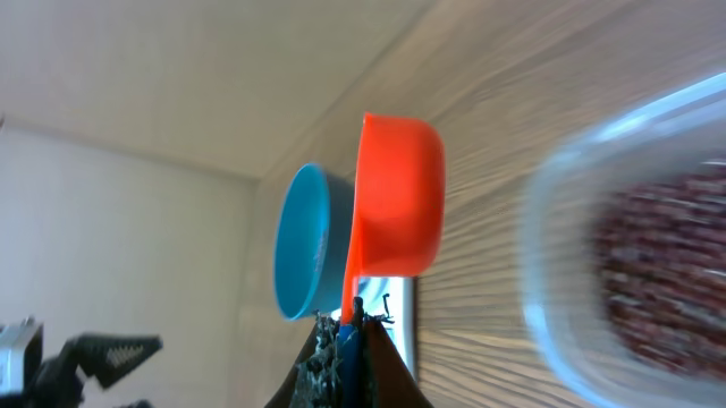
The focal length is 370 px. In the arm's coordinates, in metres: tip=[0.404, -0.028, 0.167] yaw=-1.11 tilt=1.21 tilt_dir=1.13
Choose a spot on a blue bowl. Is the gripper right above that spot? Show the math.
Blue bowl: at (315, 217)
Going straight down, the gripper lands at: (641, 345)
Offset right in the picture ≈ -0.323 m
Offset up in the picture ≈ 0.158 m
Picture right, in the arm's axes = (cos(yaw), sin(yaw)) = (cos(-1.11), sin(-1.11)) = (0.445, -0.896)
Picture up, in the arm's axes = (-sin(yaw), cos(yaw)) = (0.896, 0.445)
Move = offset right × picture right + offset up × picture up = -0.323 × (0.445, -0.896) + 0.158 × (0.896, 0.445) = (-0.002, 0.360) m
Goal = tip + move = (0.404, -0.028) + (-0.002, 0.360) = (0.402, 0.332) m
Distance to move = √((-0.002)² + 0.360²) = 0.360 m
Lined up (within 0.02 m)? 0.360 ≥ 0.02, so no
